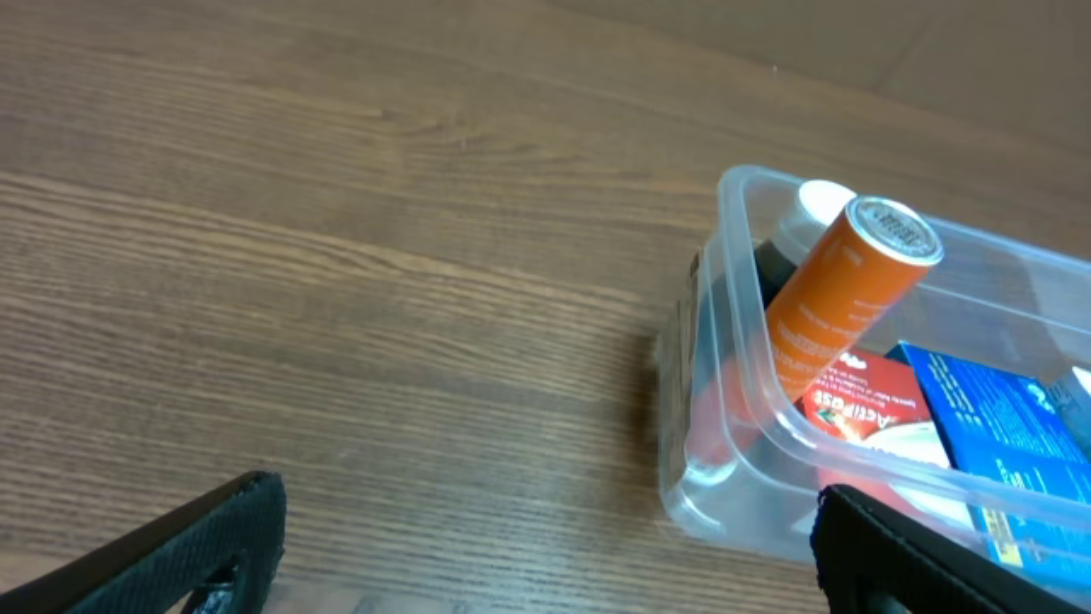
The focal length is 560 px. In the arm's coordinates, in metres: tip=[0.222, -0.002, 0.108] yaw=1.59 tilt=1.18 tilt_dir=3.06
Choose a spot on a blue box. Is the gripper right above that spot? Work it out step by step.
Blue box: pixel (1010, 442)
Spot straight below the gripper: below the image
Error right in the image ≈ 0.242 m
Error up in the image ≈ 0.083 m
Image right, in the arm's axes = (cos(yaw), sin(yaw)) = (cos(1.59), sin(1.59)) = (-0.019, 1.000)
Image up, in the arm's axes = (-sin(yaw), cos(yaw)) = (-1.000, -0.019)
Move = error right * image right + error up * image up = 0.242 * (-0.019, 1.000) + 0.083 * (-1.000, -0.019) = (-0.088, 0.240) m
New position = tip + move = (0.222, -0.002) + (-0.088, 0.240) = (0.134, 0.238) m
Length of the move = sqrt((-0.088)^2 + 0.240^2) = 0.256 m
Lined up (within 0.02 m)? 0.256 >= 0.02, so no
